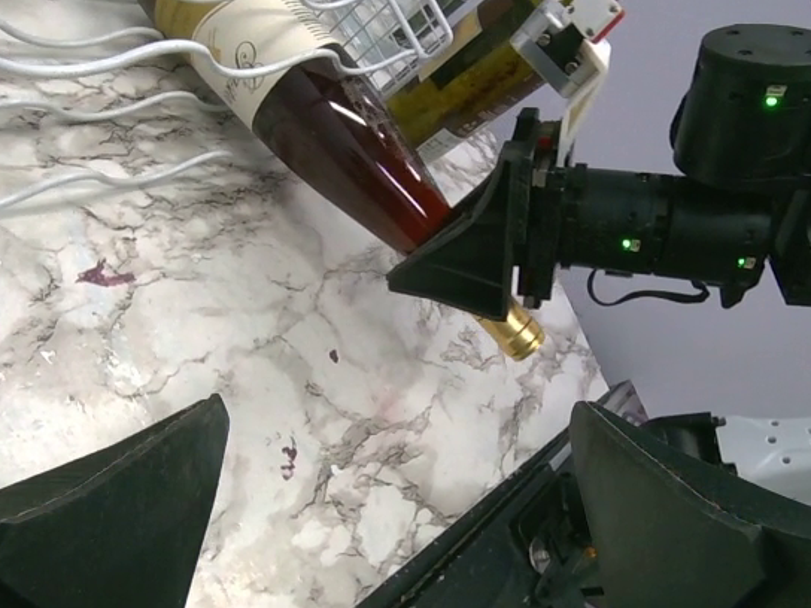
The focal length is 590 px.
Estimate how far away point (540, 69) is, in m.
0.285
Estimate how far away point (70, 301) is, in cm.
26.6
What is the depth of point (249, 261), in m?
0.360
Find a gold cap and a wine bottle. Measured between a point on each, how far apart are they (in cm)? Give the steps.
Gold cap: at (519, 334), depth ≈ 37.3 cm
Wine bottle: at (480, 76), depth ≈ 42.4 cm
Difference in the image plane ≈ 19.0 cm
Depth difference = 42.4 - 37.3 = 5.1 cm
Straight-line distance = sqrt(difference in the image plane^2 + depth difference^2) = sqrt(19.0^2 + 5.1^2) = 19.7 cm
